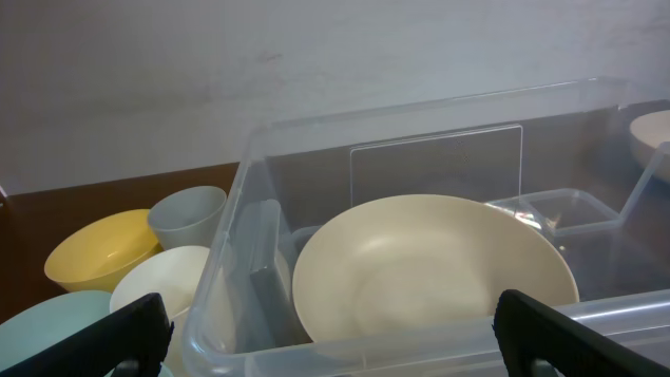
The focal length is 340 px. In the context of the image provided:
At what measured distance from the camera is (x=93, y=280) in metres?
0.313

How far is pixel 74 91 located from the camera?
21.72 inches

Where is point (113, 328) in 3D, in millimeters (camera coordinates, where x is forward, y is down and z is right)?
(73, 30, -47)

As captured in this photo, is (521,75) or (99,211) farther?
(521,75)

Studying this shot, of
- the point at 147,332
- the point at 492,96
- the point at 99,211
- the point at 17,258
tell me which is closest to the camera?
the point at 147,332

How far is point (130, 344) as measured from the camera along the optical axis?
78mm

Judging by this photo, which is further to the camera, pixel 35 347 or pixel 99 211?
pixel 99 211

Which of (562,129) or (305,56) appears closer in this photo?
(562,129)

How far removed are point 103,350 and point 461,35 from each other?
617 millimetres

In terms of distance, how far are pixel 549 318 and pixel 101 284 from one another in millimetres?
365

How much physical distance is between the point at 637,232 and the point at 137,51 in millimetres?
691

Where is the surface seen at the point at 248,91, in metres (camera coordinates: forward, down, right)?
(0.571, -0.162, -0.144)

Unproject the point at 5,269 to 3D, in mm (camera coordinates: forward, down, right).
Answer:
(441, 105, -426)

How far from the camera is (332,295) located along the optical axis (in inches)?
10.91

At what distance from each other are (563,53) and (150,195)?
0.740m

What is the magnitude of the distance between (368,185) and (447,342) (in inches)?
10.10

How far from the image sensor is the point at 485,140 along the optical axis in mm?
367

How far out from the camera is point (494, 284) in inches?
10.65

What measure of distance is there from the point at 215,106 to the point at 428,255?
441mm

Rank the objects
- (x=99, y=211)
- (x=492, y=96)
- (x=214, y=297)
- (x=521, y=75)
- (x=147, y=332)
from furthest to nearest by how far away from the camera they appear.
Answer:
1. (x=521, y=75)
2. (x=99, y=211)
3. (x=492, y=96)
4. (x=214, y=297)
5. (x=147, y=332)

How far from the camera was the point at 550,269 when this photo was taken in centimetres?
23.7

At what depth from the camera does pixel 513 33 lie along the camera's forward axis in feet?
1.837

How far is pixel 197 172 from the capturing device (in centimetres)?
61.4
